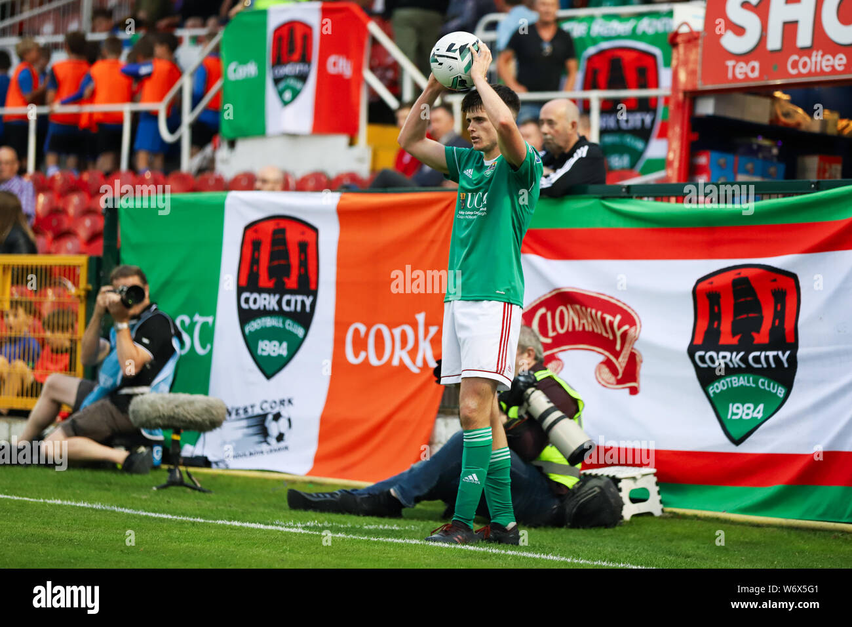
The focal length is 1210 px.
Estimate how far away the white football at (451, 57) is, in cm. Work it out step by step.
Edges: (457, 31), (457, 91)
Real size ~ 28.1 cm
Apparent size = 91 - 31 = 60 px
Distance from the camera = focal length * real size / apparent size = 1210 * 28.1 / 60 = 566.7 cm
